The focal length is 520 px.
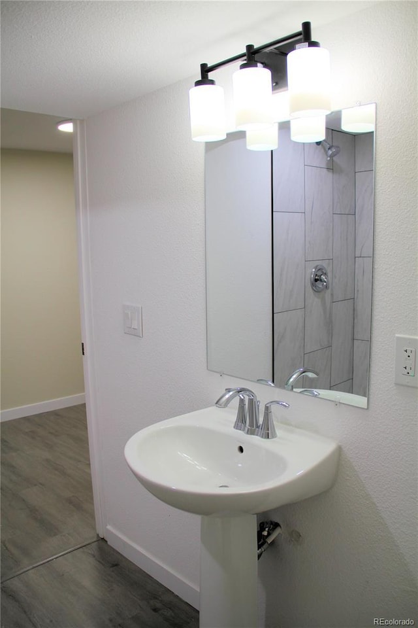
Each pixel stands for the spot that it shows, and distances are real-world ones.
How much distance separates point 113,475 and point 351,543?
4.51 feet

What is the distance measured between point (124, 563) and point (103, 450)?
1.76 ft

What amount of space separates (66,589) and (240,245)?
1.67 metres

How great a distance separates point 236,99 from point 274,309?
67 cm

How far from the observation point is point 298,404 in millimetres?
1657

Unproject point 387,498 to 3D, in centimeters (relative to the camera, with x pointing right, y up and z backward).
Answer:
(50, -51, -144)

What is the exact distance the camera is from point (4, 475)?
3.35 m

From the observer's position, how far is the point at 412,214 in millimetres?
1319

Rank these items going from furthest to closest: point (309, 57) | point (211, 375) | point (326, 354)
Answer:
1. point (211, 375)
2. point (326, 354)
3. point (309, 57)

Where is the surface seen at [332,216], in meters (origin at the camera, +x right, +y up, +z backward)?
(0.36, 0.29, -1.52)

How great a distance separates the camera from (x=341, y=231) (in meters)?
1.49

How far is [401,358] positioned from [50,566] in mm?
1938

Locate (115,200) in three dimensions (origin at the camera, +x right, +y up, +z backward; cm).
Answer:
(-42, 51, -234)

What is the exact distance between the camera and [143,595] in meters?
2.21

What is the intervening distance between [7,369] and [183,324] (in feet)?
9.16

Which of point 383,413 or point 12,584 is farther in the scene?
point 12,584

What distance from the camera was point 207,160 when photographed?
6.11 ft

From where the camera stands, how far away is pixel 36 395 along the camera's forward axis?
177 inches

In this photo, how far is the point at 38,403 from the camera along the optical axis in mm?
4508

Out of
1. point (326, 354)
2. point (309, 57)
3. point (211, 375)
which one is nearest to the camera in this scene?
point (309, 57)

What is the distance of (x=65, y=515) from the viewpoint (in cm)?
284

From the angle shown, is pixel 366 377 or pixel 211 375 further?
pixel 211 375

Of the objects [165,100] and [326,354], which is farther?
[165,100]
